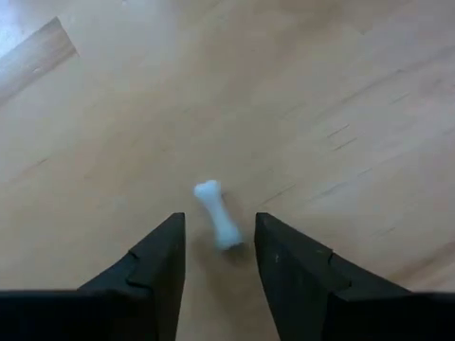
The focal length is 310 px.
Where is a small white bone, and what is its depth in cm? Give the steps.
Position in the image: (208, 194)
Endpoints: (204, 183), (231, 246)
Size in the image = √((231 − 204)² + (246 − 183)²) = 69 px
Real size ≈ 2.5 cm
Distance from the camera = focal length × real size / size in the image = 310 × 2.5 / 69 = 11.2 cm
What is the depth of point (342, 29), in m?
0.111
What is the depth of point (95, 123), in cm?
12.7
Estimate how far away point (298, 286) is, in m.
0.072
